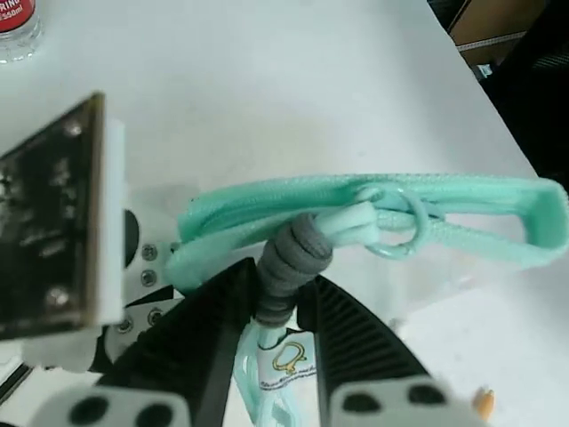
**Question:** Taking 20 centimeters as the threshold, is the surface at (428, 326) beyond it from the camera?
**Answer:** Yep.

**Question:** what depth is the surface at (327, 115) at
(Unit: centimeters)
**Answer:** The depth is 39.3 centimeters.

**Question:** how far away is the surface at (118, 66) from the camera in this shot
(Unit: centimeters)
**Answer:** It's about 34.6 centimeters away.

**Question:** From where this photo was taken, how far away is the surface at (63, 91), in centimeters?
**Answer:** Roughly 32.5 centimeters from the viewpoint.

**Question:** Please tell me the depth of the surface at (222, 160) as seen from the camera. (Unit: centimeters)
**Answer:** The depth is 34.6 centimeters.

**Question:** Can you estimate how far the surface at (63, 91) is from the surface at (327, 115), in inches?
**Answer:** It's about 9.0 inches.

